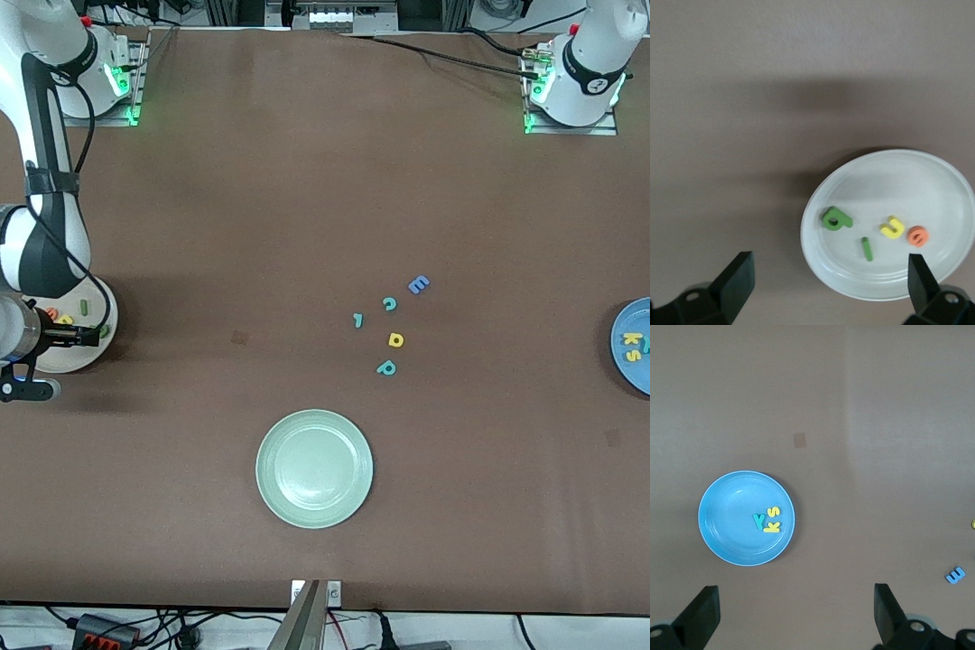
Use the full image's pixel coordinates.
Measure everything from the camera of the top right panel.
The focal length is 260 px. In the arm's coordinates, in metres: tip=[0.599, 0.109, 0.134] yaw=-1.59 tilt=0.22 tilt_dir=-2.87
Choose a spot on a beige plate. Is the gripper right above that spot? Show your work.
Beige plate: pixel (951, 202)
Going straight down, the gripper lands at: (832, 185)
Gap right in the image ≈ 0.137 m
Gap up in the image ≈ -0.031 m
Image right, in the arm's axes = (cos(yaw), sin(yaw)) = (cos(-1.59), sin(-1.59)) = (-0.019, -1.000)
Image up, in the arm's axes = (-sin(yaw), cos(yaw)) = (1.000, -0.019)
Move = gap right * image right + gap up * image up = 0.137 * (-0.019, -1.000) + (-0.031) * (1.000, -0.019) = (-0.034, -0.136) m
Target = tip + move = (0.599, 0.109) + (-0.034, -0.136) = (0.565, -0.027) m
Length of the move = sqrt((-0.034)^2 + (-0.136)^2) = 0.140 m
Lined up (within 0.02 m)? 0.140 >= 0.02, so no
